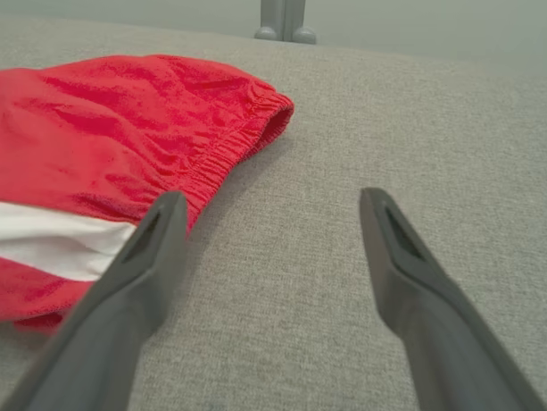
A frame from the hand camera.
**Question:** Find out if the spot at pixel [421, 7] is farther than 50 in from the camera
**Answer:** No.

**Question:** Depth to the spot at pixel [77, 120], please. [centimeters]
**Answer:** Approximately 20.3 cm.

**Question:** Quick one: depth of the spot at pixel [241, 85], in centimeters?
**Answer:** That's 25.4 cm.

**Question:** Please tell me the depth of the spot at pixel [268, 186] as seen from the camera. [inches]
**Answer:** It's 9.6 in away.

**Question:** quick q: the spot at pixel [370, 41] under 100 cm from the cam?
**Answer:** Yes.

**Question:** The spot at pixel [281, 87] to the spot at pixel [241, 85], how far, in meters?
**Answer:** 0.078 m

